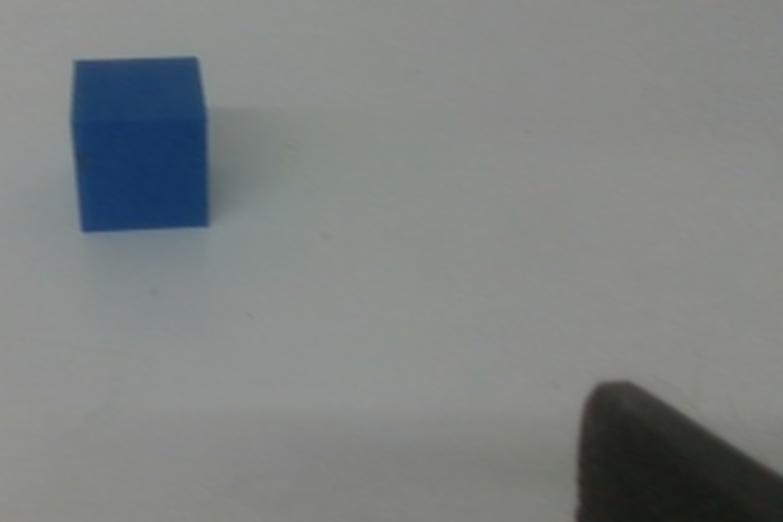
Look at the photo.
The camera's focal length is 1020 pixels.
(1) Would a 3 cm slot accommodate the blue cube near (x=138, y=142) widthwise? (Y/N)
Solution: N
